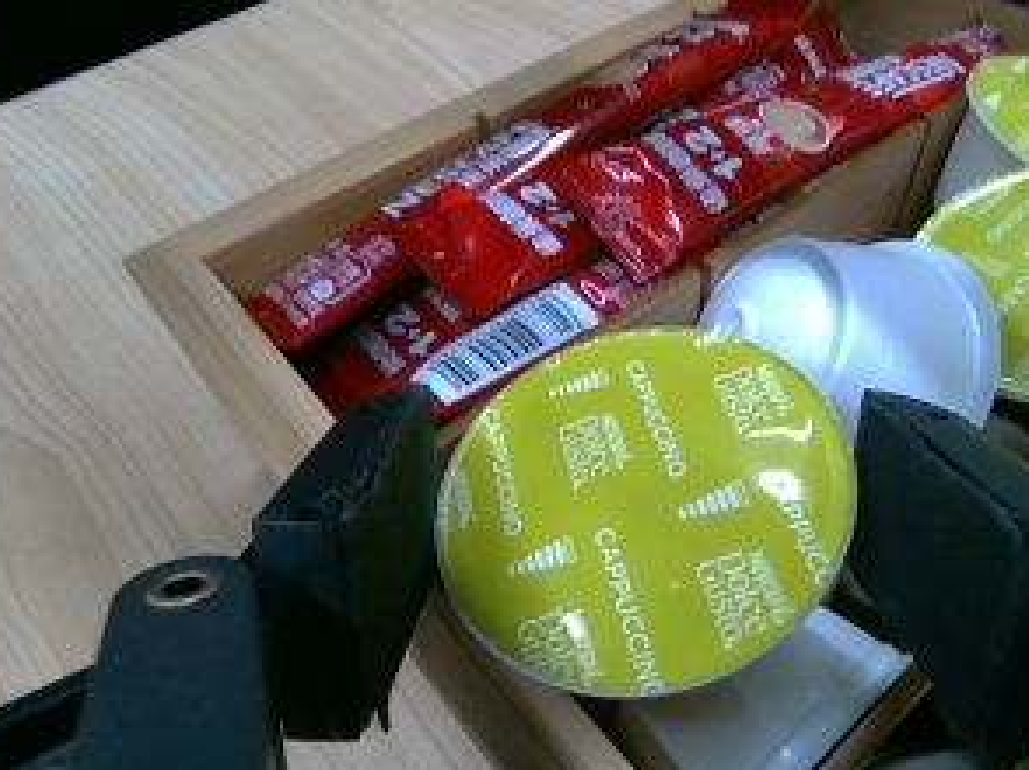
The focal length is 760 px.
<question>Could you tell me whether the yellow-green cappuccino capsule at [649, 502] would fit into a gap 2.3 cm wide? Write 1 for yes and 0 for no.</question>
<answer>0</answer>
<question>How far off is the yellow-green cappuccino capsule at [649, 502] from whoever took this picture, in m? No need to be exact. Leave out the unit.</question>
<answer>0.08</answer>
